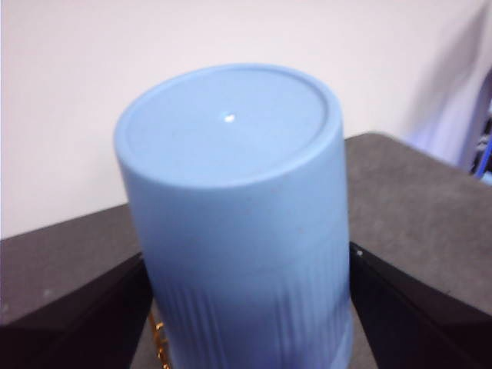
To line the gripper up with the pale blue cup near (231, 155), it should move 0.00m left and 0.05m up.
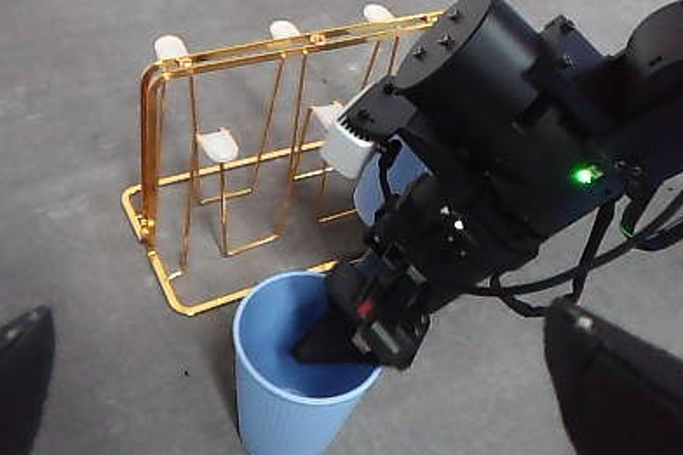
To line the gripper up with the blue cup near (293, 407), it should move 0.00m left and 0.18m down.
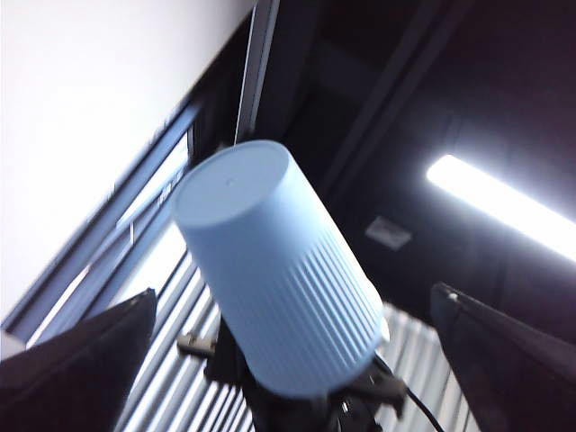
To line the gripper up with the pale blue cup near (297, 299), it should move 0.00m right and 0.03m down.
